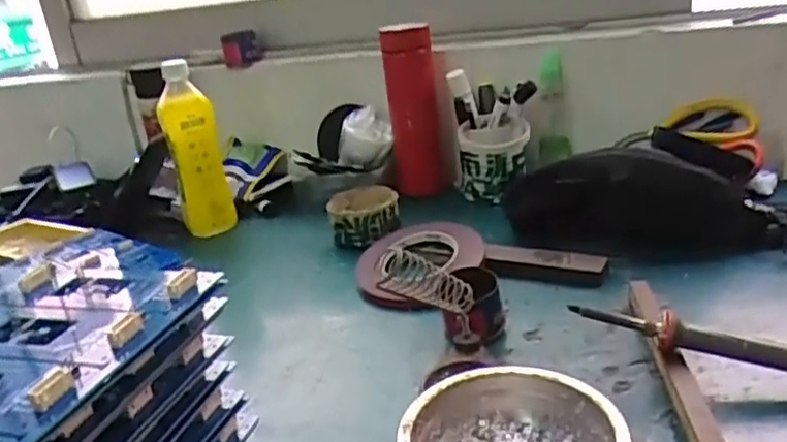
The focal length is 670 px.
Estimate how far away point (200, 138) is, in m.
0.793
